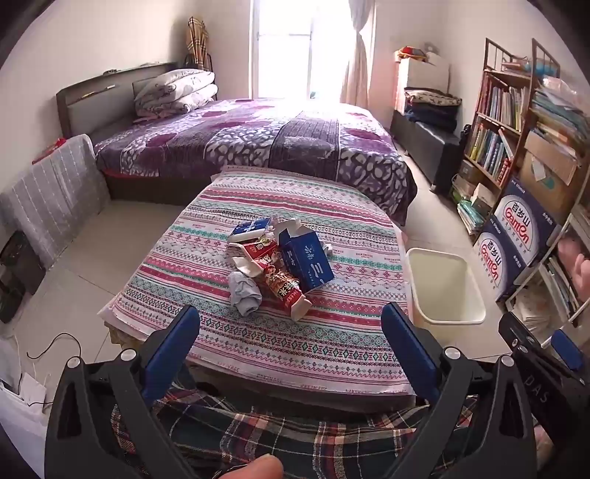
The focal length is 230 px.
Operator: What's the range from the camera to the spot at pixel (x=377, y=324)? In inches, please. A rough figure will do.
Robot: about 15 inches
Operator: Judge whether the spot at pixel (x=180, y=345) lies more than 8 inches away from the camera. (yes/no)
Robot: no
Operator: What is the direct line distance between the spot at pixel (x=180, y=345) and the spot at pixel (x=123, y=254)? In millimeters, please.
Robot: about 1018 millimeters
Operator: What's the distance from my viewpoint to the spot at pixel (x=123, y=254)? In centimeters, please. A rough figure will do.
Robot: about 83 centimeters
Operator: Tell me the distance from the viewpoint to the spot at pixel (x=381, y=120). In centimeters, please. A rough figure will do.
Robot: about 230 centimeters
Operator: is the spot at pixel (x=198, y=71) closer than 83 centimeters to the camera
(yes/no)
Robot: no
